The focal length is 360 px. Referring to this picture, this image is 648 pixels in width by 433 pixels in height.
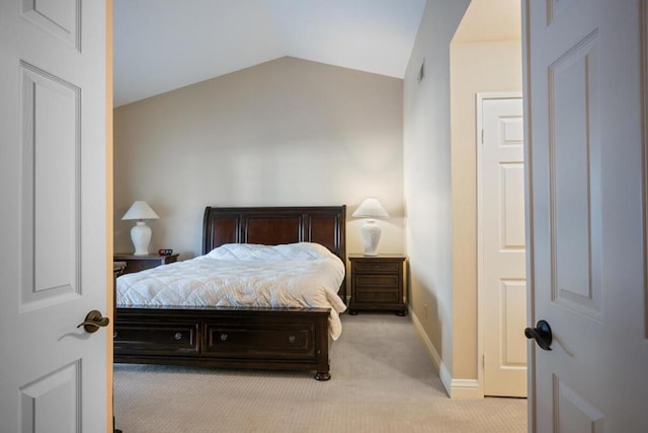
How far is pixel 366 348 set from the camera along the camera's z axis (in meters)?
3.27

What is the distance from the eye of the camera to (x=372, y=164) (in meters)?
4.96

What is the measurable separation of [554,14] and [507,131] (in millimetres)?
1499

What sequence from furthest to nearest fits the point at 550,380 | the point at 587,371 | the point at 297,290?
the point at 297,290 → the point at 550,380 → the point at 587,371

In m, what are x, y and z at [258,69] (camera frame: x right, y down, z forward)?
(-0.93, -2.08, 5.16)

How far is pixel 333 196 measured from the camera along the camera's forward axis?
5.01m

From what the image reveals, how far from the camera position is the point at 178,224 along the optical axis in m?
5.22

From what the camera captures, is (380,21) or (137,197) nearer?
(380,21)

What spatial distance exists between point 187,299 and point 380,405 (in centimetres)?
157

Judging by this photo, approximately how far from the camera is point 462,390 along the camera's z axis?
2.33 meters

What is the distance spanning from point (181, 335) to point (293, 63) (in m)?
3.91

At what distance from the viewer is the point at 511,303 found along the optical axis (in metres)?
2.33

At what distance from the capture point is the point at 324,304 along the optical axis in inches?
107

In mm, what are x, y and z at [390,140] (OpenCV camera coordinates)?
(902, -1033, 4945)

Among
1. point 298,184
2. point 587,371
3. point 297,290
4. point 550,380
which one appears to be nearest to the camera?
point 587,371

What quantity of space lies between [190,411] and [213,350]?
0.55 metres

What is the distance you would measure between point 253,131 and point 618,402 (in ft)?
16.3

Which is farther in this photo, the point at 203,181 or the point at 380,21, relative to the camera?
the point at 203,181

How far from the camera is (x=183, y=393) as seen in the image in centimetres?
243

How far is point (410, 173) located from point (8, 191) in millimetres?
3911

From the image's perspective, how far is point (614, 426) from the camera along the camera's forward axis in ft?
2.41

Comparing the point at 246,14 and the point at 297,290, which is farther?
the point at 246,14

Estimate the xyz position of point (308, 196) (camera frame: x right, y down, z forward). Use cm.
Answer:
(-22, -28, 504)
